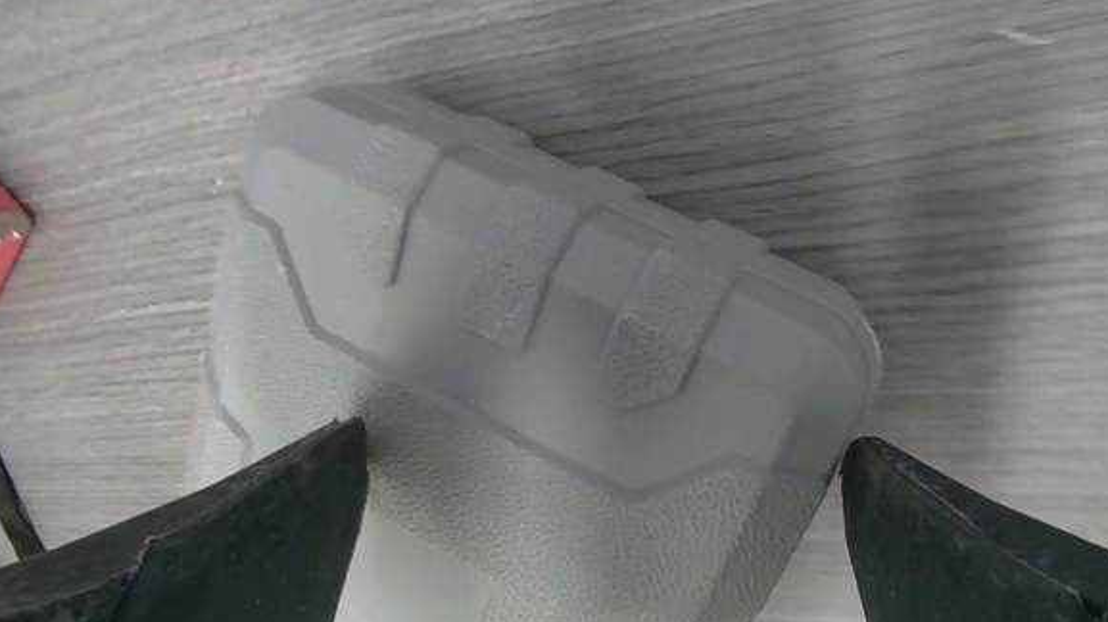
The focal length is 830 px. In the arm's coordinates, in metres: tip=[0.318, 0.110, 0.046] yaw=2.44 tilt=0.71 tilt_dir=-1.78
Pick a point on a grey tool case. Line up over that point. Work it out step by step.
Grey tool case: pixel (603, 373)
Where the gripper would land: (600, 450)
Offset right in the image ≈ 0.006 m
Offset up in the image ≈ 0.019 m
Image right, in the arm's axes = (cos(yaw), sin(yaw)) = (cos(2.44), sin(2.44)) = (-0.764, 0.645)
Image up, in the arm's axes = (-sin(yaw), cos(yaw)) = (-0.645, -0.764)
Move = offset right × image right + offset up × image up = 0.006 × (-0.764, 0.645) + 0.019 × (-0.645, -0.764) = (-0.017, -0.011) m
New position = tip + move = (0.318, 0.110) + (-0.017, -0.011) = (0.301, 0.099) m
Length of the move = √((-0.017)² + (-0.011)²) = 0.02025 m
Lined up before the move (within 0.02 m)? 0.02025 ≥ 0.02, so no
